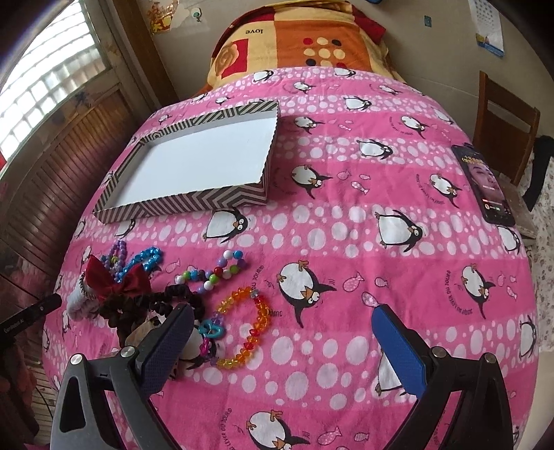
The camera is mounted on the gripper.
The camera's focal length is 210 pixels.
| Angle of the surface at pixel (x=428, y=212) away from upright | 90 degrees |
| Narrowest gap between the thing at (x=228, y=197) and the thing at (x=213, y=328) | 94 mm |
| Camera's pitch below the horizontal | 54 degrees |
